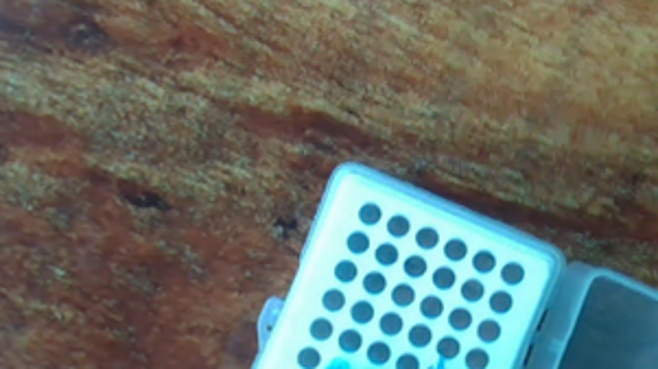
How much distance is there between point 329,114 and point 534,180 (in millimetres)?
86

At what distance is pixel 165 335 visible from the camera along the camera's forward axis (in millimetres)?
401

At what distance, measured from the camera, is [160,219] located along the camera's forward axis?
0.402 m

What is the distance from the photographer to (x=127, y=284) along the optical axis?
0.403 metres

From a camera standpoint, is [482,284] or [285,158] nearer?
[482,284]

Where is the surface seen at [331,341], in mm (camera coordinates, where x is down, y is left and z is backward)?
(53, -1, -337)

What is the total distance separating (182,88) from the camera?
401 millimetres

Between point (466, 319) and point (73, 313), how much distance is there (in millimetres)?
163

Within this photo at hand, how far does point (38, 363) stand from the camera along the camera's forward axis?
406 millimetres

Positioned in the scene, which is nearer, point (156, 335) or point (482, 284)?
point (482, 284)

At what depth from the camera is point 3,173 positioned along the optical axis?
408 millimetres

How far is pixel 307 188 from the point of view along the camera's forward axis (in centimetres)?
39.6

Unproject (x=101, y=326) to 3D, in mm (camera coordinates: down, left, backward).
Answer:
(55, 88, -404)

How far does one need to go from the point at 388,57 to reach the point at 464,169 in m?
0.054

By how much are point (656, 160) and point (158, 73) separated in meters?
0.202

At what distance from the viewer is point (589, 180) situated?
1.262 feet

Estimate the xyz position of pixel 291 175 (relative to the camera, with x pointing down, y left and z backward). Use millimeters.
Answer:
(-4, 15, -397)

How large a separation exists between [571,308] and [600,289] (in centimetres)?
1.4

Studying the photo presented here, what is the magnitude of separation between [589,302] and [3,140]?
0.774 feet

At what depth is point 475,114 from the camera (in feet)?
1.278
